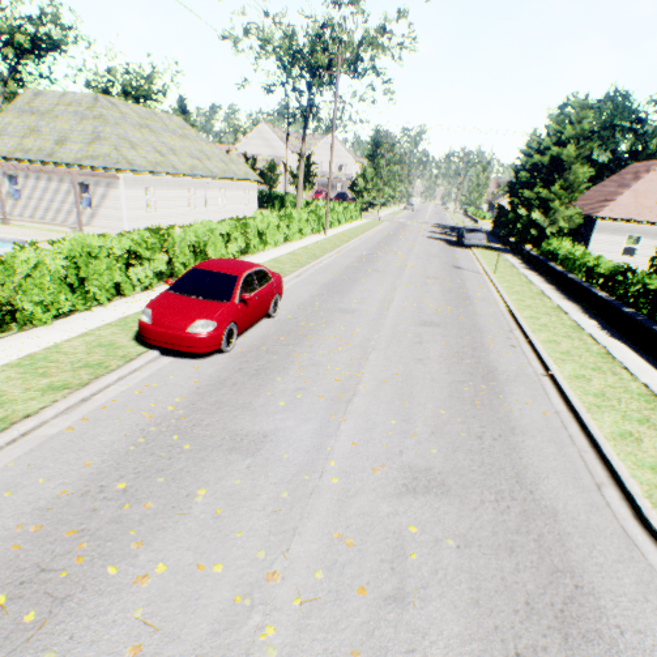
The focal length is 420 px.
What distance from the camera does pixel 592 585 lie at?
432 centimetres

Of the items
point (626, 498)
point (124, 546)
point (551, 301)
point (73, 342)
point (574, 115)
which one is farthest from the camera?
point (574, 115)

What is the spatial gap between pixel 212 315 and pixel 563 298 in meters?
15.9

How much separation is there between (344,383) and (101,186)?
23783mm

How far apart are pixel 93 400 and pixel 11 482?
2155 millimetres

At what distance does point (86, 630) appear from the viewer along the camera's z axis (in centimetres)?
354

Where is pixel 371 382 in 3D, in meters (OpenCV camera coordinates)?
(0.93, 1.16, 8.82)

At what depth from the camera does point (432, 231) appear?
4646cm

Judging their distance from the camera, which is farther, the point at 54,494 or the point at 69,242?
the point at 69,242

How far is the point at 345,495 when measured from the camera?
541cm

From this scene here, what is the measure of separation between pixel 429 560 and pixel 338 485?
155 centimetres

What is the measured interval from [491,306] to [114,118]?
88.6 ft

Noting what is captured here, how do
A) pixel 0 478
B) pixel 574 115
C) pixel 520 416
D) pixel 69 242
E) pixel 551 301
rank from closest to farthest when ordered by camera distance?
pixel 0 478 < pixel 520 416 < pixel 69 242 < pixel 551 301 < pixel 574 115

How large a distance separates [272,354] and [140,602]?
6328 millimetres

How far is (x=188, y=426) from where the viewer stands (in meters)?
6.70

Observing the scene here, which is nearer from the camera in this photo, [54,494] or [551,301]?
[54,494]

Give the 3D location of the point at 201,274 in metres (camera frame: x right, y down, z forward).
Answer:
(-3.07, -1.27, 10.36)

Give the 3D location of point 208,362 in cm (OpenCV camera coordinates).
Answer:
(-260, 76, 912)

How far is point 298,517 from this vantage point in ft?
16.3

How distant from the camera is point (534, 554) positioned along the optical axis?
4.70 metres

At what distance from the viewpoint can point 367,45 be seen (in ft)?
141

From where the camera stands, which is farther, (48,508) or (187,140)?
(187,140)

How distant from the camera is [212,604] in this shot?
151 inches
